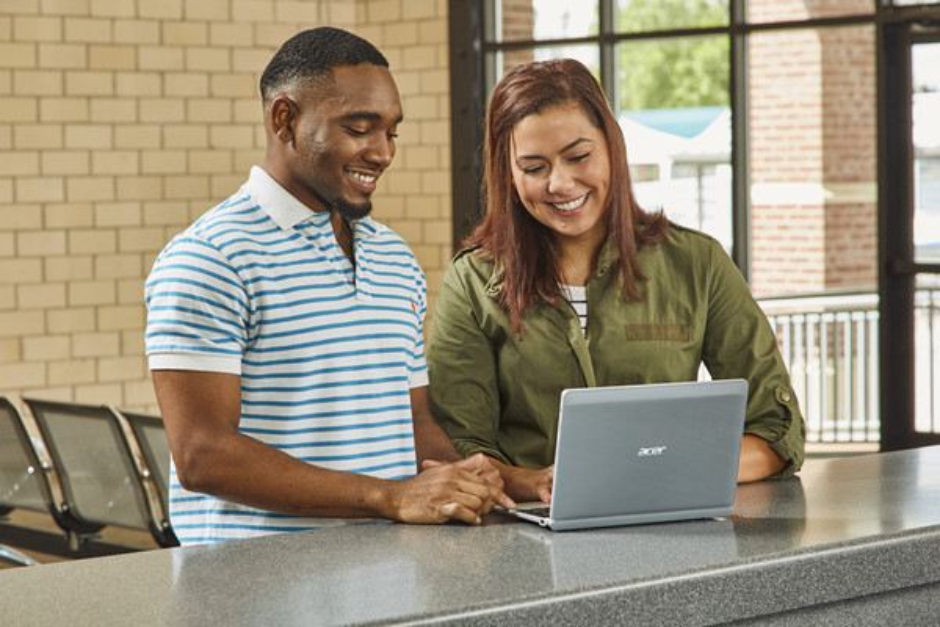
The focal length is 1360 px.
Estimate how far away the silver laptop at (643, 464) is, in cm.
195.5
